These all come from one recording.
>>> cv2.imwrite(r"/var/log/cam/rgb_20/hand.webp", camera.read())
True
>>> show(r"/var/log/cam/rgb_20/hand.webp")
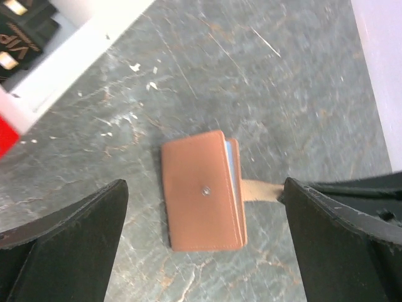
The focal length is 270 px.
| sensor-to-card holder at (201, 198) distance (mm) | 242 |
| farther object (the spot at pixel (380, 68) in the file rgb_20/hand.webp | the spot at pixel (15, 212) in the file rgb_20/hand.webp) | spot at pixel (380, 68) in the file rgb_20/hand.webp |
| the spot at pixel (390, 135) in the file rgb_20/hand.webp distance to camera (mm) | 644 |
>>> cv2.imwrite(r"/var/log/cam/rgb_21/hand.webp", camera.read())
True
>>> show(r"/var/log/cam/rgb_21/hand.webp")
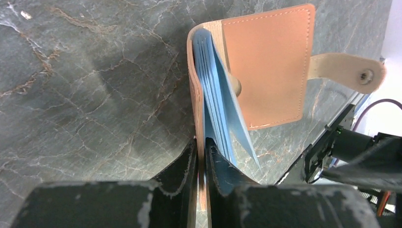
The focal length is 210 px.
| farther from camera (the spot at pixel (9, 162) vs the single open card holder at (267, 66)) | single open card holder at (267, 66) |
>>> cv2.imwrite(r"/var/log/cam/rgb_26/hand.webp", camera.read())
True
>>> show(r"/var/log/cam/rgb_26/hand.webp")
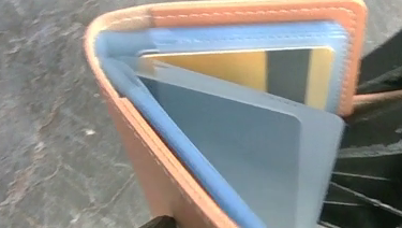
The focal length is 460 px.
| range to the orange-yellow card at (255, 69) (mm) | 134 |
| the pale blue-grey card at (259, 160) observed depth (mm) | 139 |
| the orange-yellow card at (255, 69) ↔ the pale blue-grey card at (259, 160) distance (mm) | 27 |
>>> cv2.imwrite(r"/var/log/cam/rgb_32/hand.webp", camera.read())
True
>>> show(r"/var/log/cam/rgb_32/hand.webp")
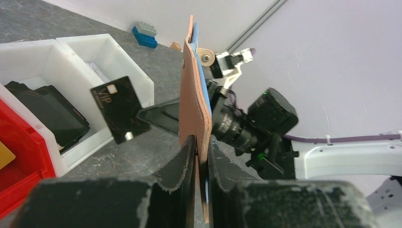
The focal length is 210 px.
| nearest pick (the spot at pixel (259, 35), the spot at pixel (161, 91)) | spot at pixel (161, 91) |
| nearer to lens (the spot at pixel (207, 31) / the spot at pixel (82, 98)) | spot at pixel (82, 98) |
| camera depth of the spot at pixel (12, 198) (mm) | 220 |
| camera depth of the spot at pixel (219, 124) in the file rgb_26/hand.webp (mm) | 134 |
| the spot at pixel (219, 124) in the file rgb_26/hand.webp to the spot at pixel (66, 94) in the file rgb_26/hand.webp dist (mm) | 137 |
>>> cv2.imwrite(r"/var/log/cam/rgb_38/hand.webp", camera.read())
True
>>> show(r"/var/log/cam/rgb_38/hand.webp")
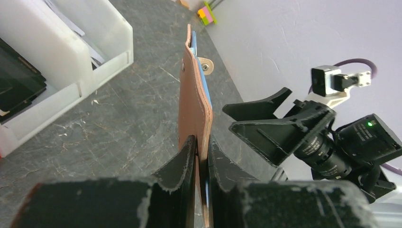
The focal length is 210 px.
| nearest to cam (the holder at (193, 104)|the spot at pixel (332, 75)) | holder at (193, 104) |
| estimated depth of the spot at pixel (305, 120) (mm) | 252 |
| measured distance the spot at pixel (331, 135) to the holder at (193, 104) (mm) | 283 |
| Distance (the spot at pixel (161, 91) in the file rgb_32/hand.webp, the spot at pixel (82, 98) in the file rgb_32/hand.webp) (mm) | 254 |
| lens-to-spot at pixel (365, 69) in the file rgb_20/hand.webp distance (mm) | 625 |
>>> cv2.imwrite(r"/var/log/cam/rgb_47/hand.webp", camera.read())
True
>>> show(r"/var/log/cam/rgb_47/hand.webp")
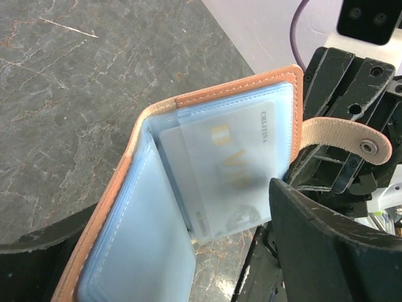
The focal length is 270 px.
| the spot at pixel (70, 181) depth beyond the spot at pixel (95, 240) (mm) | 194 |
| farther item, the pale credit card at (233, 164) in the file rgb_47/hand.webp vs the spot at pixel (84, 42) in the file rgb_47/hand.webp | spot at pixel (84, 42) in the file rgb_47/hand.webp |
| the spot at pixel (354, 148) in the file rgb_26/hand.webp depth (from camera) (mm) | 146 |
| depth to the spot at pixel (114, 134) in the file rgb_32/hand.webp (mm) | 285 |
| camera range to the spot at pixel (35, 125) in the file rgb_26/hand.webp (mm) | 238 |
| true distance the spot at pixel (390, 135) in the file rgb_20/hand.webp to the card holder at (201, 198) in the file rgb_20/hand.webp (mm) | 617 |
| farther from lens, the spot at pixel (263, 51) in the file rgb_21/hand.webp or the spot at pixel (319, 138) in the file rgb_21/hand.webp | spot at pixel (319, 138) in the file rgb_21/hand.webp |
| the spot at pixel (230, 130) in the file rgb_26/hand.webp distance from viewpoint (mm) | 135 |
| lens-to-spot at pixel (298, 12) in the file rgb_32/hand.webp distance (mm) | 797 |
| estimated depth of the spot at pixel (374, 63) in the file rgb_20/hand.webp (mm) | 649 |
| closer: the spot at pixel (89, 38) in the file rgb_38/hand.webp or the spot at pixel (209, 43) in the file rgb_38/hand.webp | spot at pixel (89, 38) in the file rgb_38/hand.webp |
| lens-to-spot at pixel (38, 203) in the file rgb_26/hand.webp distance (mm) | 230 |
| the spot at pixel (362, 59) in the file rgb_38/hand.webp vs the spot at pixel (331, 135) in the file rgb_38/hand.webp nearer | spot at pixel (331, 135) in the file rgb_38/hand.webp |
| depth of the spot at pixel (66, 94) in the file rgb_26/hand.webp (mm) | 252 |
